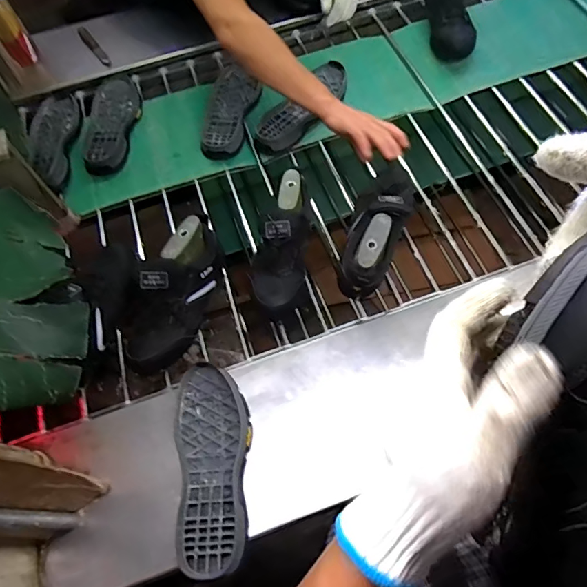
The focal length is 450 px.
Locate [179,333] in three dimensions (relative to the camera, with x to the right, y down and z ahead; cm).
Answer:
(-19.1, 6.6, 75.0)

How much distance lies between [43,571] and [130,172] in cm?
74.2

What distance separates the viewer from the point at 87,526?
638 mm

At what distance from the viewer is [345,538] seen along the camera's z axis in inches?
10.37

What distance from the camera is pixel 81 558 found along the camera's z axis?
62.3 cm

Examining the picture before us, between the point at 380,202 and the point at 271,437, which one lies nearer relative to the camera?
the point at 271,437

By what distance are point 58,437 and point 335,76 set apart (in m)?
0.93

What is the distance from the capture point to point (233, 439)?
0.66 metres

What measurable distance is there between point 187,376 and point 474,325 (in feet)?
1.73

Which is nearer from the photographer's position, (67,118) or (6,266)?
(6,266)

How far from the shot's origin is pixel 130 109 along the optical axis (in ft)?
3.48

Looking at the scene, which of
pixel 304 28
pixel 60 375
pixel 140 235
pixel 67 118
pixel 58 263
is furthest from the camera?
pixel 304 28

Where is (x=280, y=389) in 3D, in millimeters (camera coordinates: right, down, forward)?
(-20, 151, 703)

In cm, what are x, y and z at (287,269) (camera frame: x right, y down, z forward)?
(-1.0, -4.1, 77.2)

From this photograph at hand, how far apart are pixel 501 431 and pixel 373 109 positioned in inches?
38.15

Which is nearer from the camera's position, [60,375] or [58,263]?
[60,375]

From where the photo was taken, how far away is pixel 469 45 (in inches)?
40.63

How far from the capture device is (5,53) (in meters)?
1.05

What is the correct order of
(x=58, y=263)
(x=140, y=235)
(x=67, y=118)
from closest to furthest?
(x=58, y=263) → (x=140, y=235) → (x=67, y=118)

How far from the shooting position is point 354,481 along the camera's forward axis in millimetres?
675

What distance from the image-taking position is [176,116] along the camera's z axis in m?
1.04

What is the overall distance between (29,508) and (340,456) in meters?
0.42

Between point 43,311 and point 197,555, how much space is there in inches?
16.54
